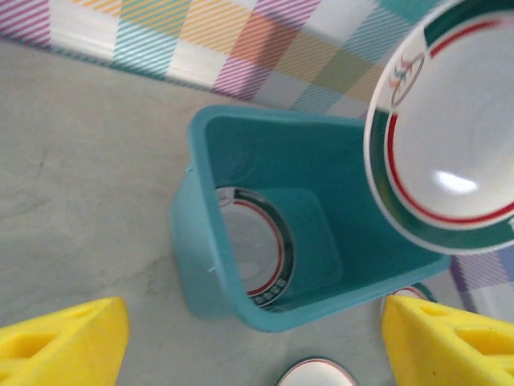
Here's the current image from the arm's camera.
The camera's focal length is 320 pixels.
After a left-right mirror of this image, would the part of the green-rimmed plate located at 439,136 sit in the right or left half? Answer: Left
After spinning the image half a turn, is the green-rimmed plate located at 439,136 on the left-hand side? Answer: Yes
